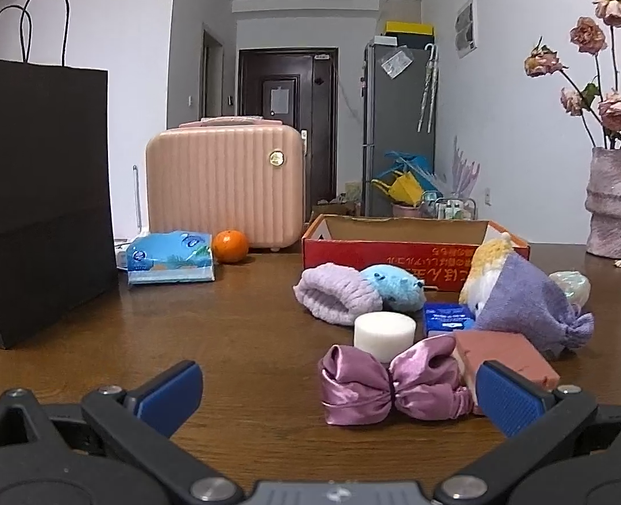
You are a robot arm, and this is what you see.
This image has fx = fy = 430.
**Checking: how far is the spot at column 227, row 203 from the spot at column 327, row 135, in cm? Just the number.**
438.1

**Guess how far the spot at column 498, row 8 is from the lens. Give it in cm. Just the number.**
177.3

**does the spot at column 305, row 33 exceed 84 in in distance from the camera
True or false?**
true

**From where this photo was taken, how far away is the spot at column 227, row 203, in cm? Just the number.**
78.9

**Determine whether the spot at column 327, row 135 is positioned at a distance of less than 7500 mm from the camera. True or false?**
true

